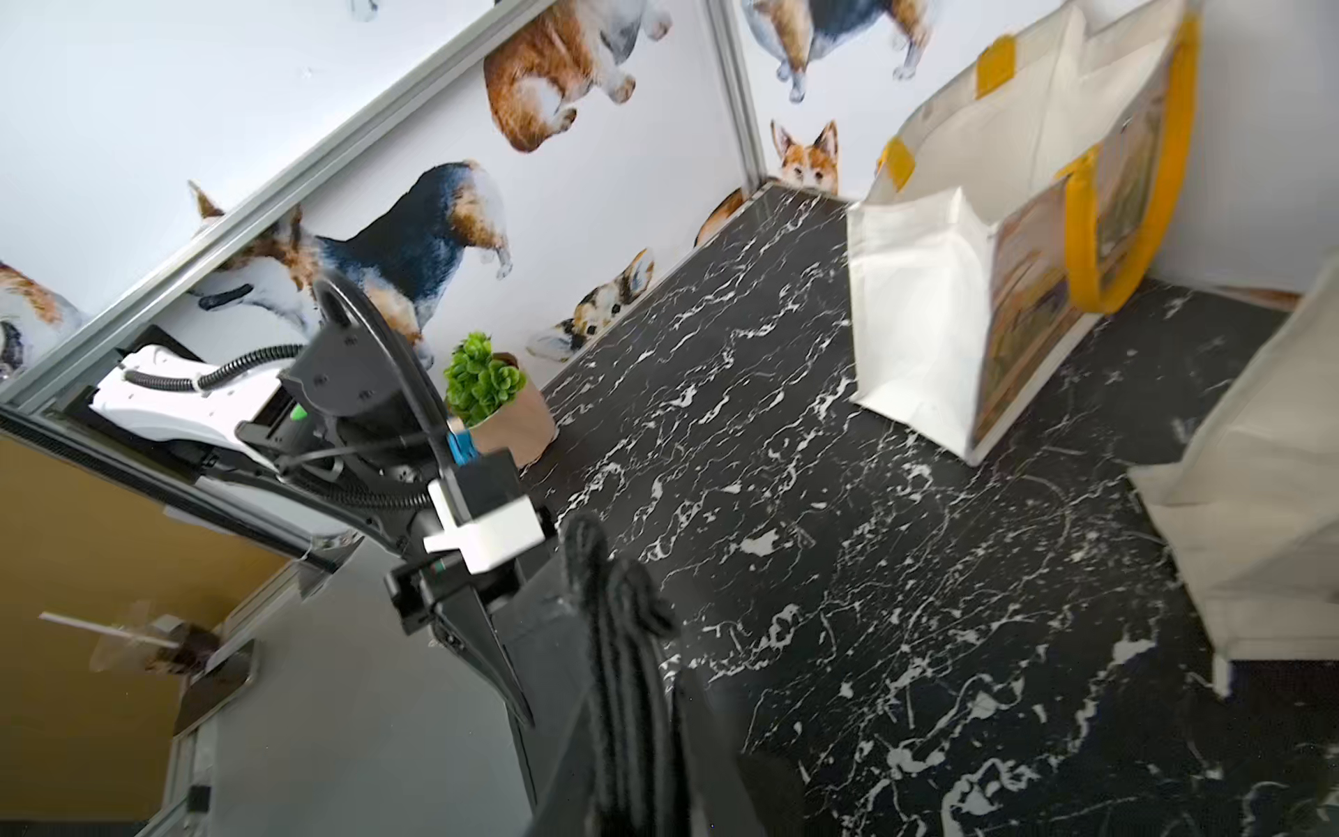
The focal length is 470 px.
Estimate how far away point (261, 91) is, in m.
0.525
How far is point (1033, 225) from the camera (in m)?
0.327
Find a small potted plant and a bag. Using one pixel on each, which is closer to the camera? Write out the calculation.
Small potted plant: pixel (495, 399), depth: about 63.9 cm
Bag: pixel (1006, 228), depth: about 30.9 cm
Depths: 30.9 < 63.9
Closer: bag
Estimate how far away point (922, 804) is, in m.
0.349
